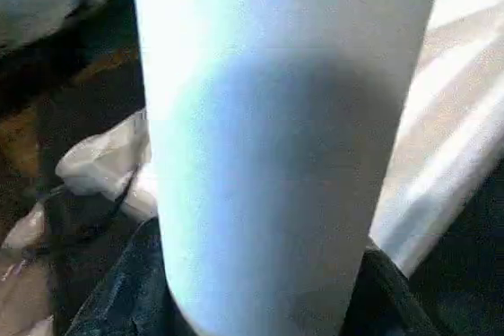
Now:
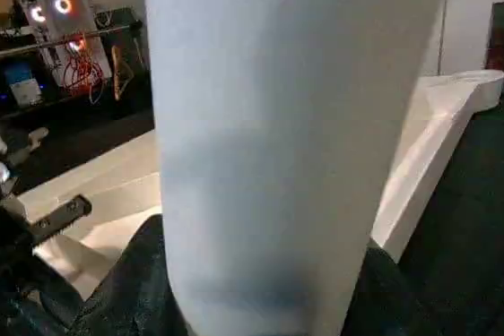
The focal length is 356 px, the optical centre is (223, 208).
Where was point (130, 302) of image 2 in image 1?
on the gripper
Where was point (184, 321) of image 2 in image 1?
on the gripper
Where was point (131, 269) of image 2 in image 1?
on the gripper
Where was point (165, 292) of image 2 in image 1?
on the gripper
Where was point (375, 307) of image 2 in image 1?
on the gripper
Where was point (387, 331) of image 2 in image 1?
on the gripper
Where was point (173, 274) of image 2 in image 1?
on the gripper
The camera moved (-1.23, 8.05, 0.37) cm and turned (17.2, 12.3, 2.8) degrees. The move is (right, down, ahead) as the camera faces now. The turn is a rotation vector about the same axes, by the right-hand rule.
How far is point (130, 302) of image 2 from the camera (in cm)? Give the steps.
Match in image 1: it moves with the camera, so can't triangulate
Estimated depth ≈ 6.1 cm
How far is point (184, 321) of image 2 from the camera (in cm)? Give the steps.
Match in image 1: it moves with the camera, so can't triangulate
Estimated depth ≈ 6.9 cm
